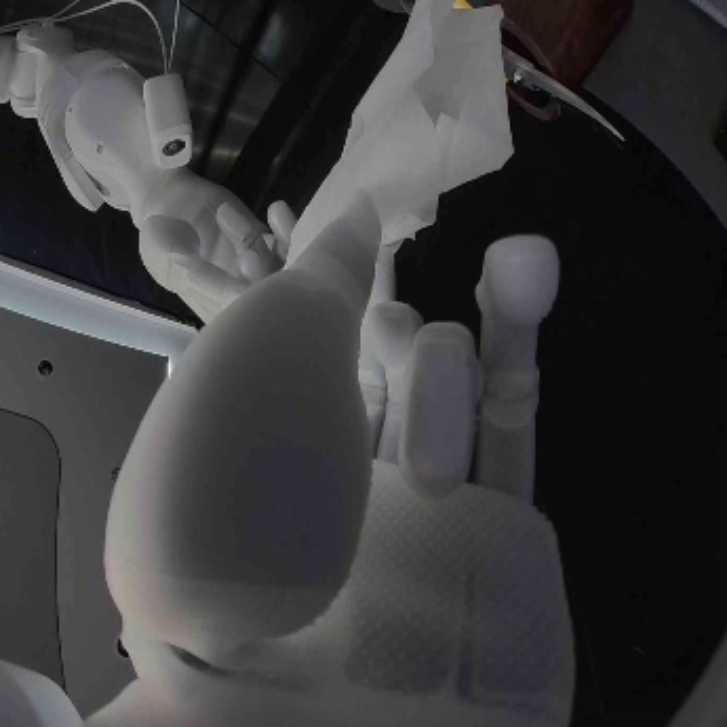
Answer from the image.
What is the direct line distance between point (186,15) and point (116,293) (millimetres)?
1062

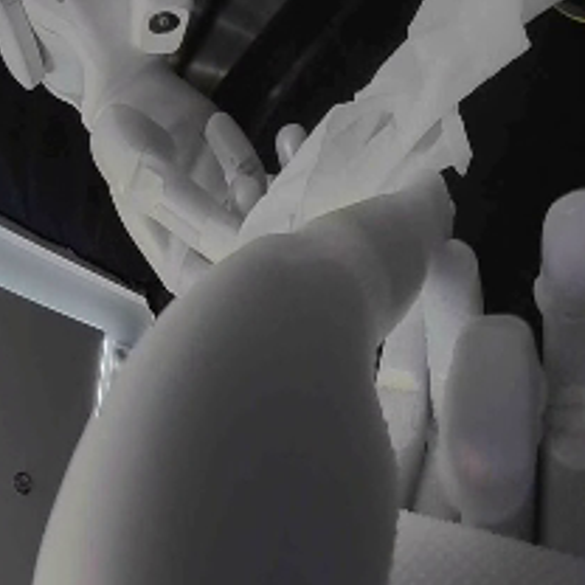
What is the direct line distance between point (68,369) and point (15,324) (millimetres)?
219

